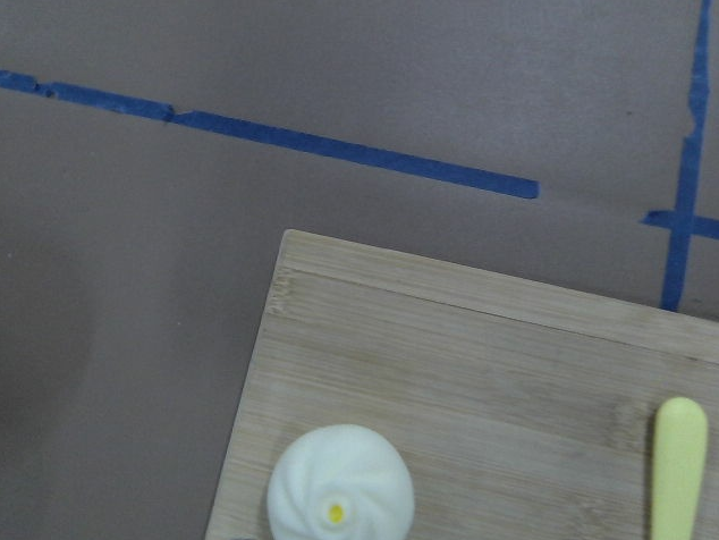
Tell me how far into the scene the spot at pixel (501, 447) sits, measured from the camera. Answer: 9.7in
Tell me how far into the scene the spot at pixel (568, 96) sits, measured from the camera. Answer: 11.5in
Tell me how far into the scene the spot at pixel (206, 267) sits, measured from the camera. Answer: 11.2in
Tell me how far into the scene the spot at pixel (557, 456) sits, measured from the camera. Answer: 9.7in
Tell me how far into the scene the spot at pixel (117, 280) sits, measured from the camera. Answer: 11.3in
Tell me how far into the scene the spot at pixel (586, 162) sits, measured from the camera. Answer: 11.2in
